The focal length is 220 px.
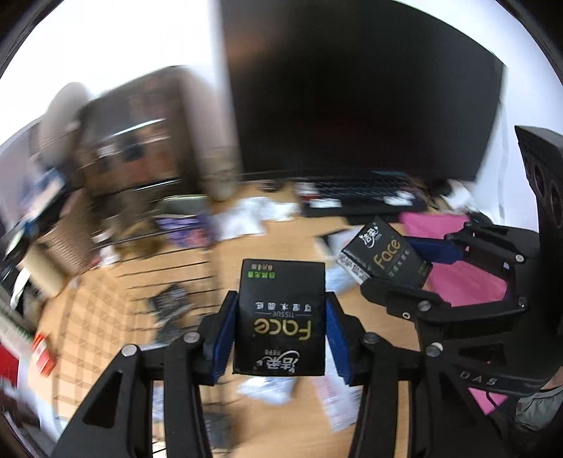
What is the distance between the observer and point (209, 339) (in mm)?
75

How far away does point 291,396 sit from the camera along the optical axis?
0.211 m

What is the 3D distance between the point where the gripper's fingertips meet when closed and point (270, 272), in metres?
0.027

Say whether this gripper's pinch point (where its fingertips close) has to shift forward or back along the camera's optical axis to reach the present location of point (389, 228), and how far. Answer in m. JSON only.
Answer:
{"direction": "forward", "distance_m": 0.025}

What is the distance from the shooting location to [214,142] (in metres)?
0.443

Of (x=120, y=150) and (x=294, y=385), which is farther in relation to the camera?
(x=120, y=150)

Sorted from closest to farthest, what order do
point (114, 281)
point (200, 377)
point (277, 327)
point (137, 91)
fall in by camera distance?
1. point (200, 377)
2. point (277, 327)
3. point (137, 91)
4. point (114, 281)

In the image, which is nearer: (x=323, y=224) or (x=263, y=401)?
(x=263, y=401)

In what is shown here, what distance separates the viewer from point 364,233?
0.157 m

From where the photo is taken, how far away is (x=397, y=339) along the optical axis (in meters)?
0.248

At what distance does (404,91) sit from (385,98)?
3.9 centimetres

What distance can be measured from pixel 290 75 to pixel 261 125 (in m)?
0.087

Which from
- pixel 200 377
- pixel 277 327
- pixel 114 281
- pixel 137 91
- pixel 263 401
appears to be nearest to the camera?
pixel 200 377

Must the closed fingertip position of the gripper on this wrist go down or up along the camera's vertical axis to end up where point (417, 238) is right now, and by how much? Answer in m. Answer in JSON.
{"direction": "up", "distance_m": 0.036}

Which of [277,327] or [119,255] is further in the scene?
[119,255]

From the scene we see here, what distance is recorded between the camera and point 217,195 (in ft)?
1.535

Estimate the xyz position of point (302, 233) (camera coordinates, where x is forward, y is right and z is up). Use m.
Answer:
(0.398, 0.043, 0.012)

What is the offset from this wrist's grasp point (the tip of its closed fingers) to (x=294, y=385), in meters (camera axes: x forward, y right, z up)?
(0.091, 0.019, -0.144)

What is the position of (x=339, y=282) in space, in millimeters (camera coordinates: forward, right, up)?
(296, 86, -62)

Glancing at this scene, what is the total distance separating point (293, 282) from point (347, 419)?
0.215 meters

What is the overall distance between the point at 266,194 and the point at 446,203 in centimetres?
46.7

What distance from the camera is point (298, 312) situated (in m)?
0.102

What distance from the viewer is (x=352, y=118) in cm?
27.9

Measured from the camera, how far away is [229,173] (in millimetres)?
452

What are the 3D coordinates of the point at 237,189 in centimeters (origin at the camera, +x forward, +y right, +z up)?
(49.5, -9.7, 11.7)

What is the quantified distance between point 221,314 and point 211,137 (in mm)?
450

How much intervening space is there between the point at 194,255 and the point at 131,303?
0.151 meters
